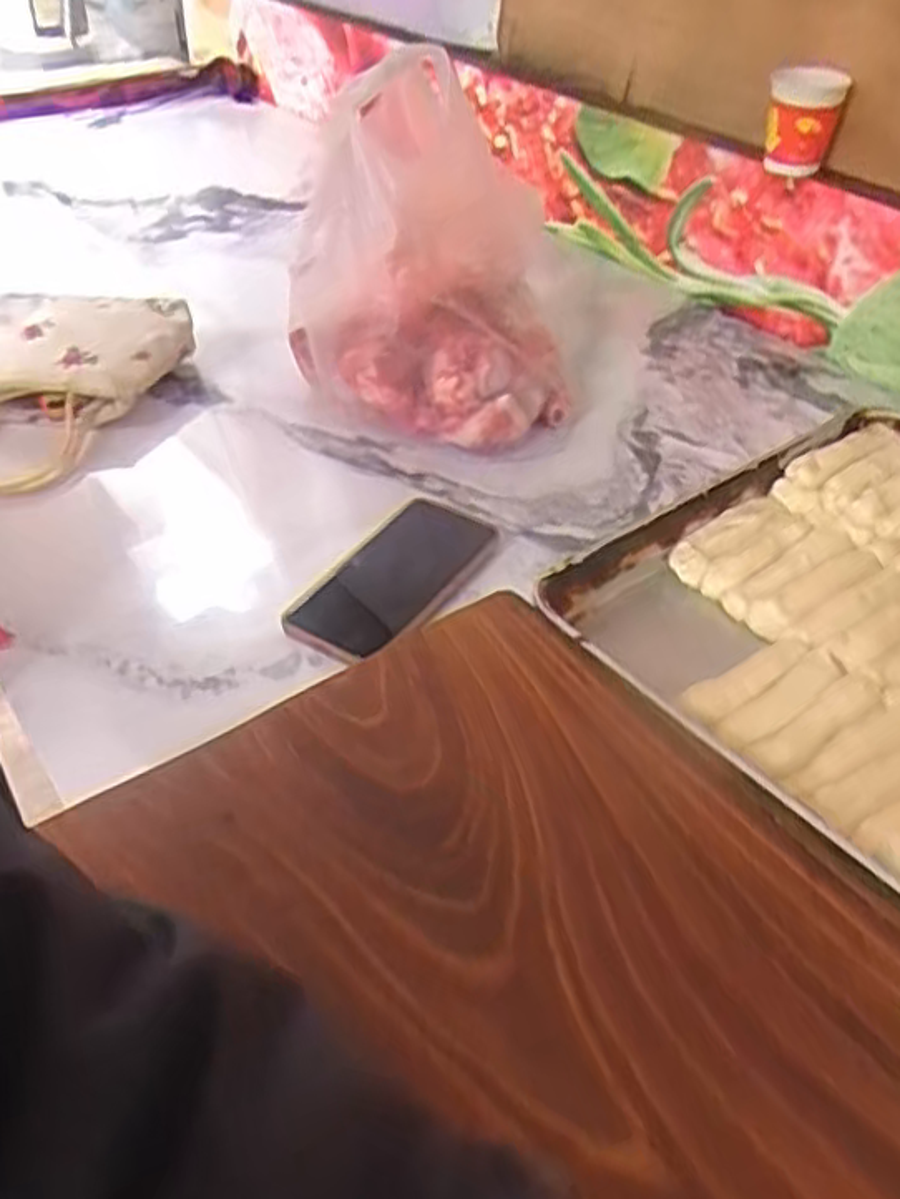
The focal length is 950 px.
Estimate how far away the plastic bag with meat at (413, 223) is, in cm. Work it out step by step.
Edges: (405, 46), (467, 449)
Real size ≈ 32.4 cm
Size in pixels = √((467 - 405)² + (449 - 46)²) = 408 px
Depth = focal length · real size / size in pixels = 950 · 32.4 / 408 = 75.4 cm
